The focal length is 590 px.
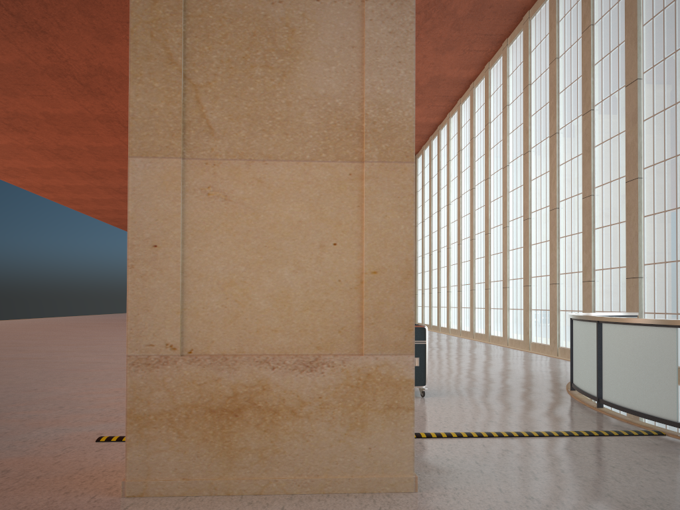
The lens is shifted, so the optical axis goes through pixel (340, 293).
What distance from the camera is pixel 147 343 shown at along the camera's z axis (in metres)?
6.11

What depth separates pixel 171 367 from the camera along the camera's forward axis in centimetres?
612

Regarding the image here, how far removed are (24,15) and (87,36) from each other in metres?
3.39

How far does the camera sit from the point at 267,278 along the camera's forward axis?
6231 millimetres

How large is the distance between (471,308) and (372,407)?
3548 cm

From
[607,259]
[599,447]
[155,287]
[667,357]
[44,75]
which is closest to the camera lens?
[155,287]

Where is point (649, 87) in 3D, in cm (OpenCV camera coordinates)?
(1066, -708, 2023)

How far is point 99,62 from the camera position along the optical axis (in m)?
37.5

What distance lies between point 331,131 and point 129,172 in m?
2.17

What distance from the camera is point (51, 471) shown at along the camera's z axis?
697cm

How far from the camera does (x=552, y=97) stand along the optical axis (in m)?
27.8

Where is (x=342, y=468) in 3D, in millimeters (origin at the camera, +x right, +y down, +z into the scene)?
(25, 1853, 6222)

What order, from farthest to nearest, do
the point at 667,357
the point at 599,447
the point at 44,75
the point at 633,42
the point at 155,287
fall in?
the point at 44,75 > the point at 633,42 > the point at 667,357 > the point at 599,447 > the point at 155,287

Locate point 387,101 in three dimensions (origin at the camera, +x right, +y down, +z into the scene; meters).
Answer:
(0.51, -2.07, 6.32)

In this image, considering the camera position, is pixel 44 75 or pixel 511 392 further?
pixel 44 75

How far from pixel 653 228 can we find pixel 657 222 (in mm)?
313

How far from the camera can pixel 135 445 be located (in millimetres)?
6083

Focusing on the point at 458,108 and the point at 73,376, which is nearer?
the point at 73,376

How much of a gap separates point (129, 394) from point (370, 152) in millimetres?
3592

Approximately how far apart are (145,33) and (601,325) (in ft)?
30.5

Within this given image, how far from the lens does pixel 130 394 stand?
20.0ft

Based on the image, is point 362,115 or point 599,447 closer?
point 362,115

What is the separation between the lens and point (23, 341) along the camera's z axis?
29.8 meters
